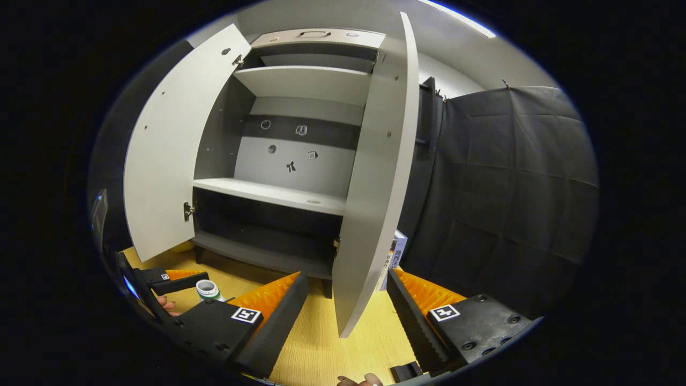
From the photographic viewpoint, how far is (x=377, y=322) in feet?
1.402

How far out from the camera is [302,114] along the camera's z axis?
1.889 feet

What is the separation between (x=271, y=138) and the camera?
583 millimetres

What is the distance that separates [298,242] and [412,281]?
0.599 m

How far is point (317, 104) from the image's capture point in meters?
0.573

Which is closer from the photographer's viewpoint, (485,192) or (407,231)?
(485,192)

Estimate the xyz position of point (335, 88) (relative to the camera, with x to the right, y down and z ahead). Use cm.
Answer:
(-3.0, -41.8, 47.3)

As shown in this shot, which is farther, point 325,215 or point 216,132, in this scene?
point 325,215

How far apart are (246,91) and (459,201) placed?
1233 millimetres

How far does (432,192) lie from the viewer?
1.061 meters

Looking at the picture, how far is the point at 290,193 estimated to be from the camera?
1.665 feet

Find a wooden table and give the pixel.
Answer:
[321, 343]

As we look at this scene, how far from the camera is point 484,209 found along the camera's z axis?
677 mm

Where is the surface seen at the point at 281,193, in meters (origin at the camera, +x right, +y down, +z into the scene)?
(-0.183, -0.014, 0.475)

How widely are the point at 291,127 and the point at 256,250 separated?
522 millimetres

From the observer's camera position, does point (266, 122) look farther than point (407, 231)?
No

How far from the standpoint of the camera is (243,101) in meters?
0.478

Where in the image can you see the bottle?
[207,289]

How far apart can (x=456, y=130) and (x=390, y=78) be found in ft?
3.317
